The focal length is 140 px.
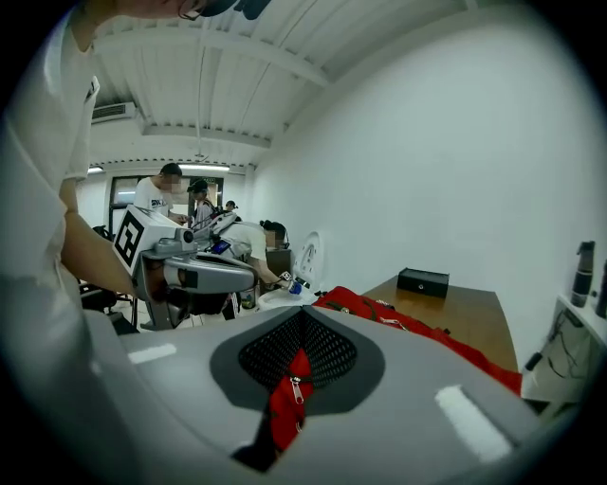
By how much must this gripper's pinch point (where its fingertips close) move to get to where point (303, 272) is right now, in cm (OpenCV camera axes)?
(-0.1, 27.0, 127.5)

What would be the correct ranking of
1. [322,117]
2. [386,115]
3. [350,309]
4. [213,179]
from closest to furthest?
1. [350,309]
2. [386,115]
3. [322,117]
4. [213,179]

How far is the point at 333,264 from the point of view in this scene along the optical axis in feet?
4.103

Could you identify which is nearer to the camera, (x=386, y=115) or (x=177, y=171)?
(x=386, y=115)

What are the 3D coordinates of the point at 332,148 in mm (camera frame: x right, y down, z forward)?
(259, -856, 1201)

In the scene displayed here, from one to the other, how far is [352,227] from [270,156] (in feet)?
7.698

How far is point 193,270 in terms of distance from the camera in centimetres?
12.5

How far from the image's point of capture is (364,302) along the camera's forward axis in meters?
0.276

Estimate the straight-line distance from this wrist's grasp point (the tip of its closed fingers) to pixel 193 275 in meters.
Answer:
0.111

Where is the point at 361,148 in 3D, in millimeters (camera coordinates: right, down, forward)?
(435, -696, 945)

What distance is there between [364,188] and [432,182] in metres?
0.459

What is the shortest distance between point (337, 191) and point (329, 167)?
0.908 ft

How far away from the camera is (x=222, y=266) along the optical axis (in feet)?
0.473

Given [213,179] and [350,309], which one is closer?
[350,309]

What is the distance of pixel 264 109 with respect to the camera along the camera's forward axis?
5.412ft

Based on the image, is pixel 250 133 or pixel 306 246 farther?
pixel 250 133

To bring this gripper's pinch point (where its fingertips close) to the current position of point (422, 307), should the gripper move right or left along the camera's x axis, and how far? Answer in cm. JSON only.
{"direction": "right", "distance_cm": 45.3}

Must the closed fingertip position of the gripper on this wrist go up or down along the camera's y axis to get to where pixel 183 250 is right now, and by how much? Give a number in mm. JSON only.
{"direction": "up", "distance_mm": 38}

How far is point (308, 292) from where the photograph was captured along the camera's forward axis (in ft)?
4.077

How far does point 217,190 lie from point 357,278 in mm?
4414

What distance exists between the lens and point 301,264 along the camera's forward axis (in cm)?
145.6

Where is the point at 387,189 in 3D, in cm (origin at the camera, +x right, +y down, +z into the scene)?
(53.1, -31.9, 82.3)

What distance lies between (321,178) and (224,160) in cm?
339.8

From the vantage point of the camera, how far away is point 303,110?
1596 millimetres

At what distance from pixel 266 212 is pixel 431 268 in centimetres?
257.8

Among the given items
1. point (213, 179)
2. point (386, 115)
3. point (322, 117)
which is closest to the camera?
point (386, 115)

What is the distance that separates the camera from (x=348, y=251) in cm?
110.8
